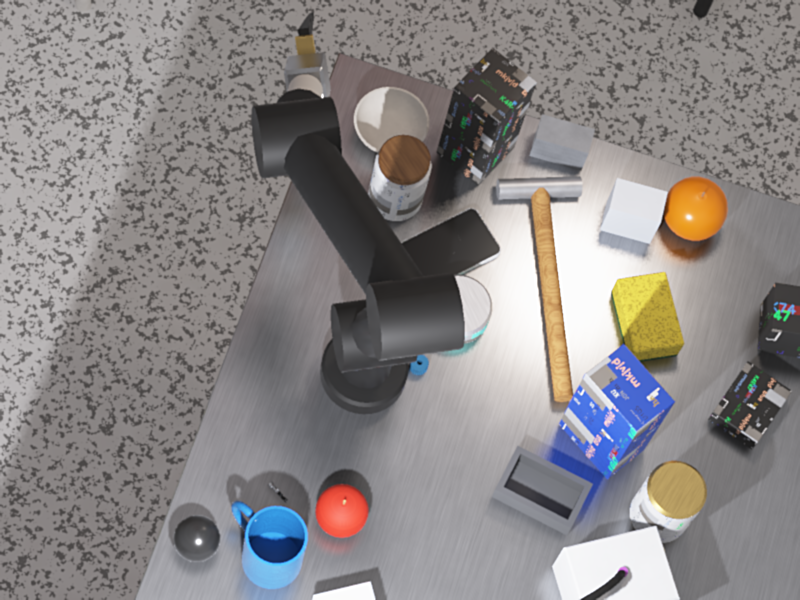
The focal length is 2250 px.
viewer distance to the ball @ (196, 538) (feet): 8.8
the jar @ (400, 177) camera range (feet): 9.2
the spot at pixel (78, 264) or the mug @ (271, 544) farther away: spot at pixel (78, 264)
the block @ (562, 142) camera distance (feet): 9.6
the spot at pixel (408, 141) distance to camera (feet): 9.3
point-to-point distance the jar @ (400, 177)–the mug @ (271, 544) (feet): 1.6
